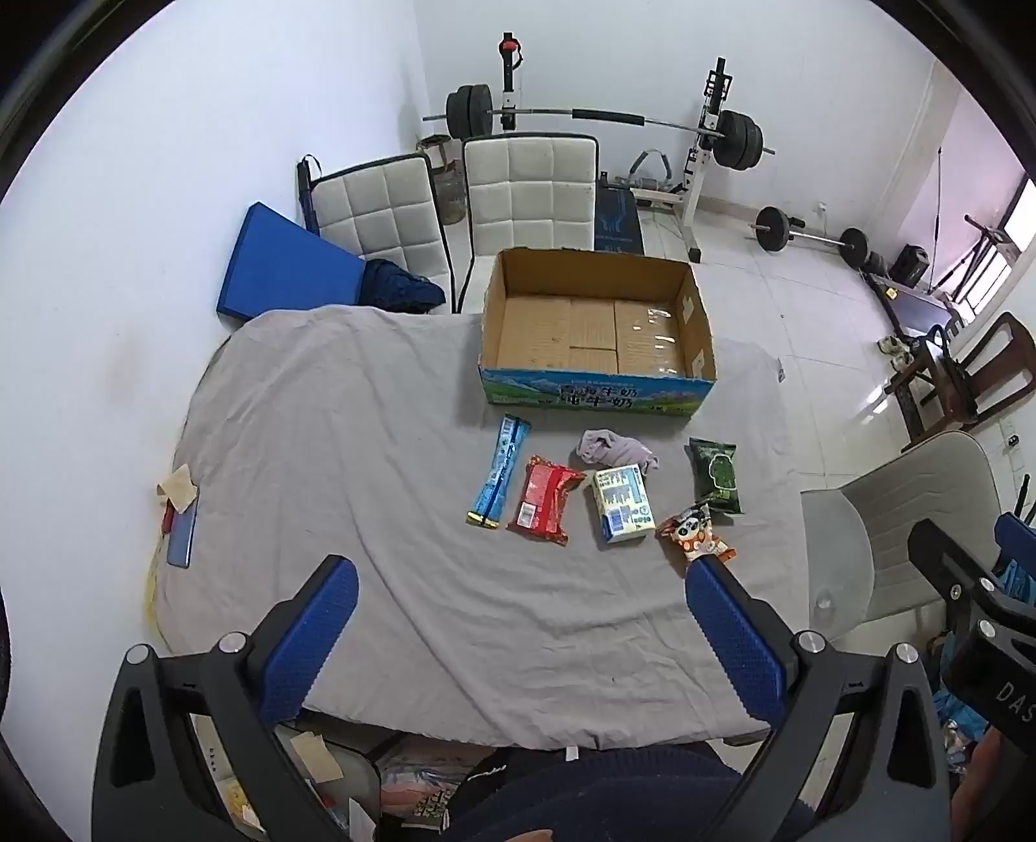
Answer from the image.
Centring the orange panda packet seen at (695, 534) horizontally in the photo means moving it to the left.
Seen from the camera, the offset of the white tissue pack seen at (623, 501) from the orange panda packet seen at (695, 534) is 3.5 inches left, 1.6 inches up and 0.5 inches forward.
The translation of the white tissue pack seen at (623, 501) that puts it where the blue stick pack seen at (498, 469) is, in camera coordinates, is 5.7 inches left, 1.3 inches up and 2.4 inches forward.
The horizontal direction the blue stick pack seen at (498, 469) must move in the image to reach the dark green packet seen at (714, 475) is right.
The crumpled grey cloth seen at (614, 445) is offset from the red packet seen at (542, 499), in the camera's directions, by 3.6 inches right, 2.5 inches up and 0.8 inches forward.
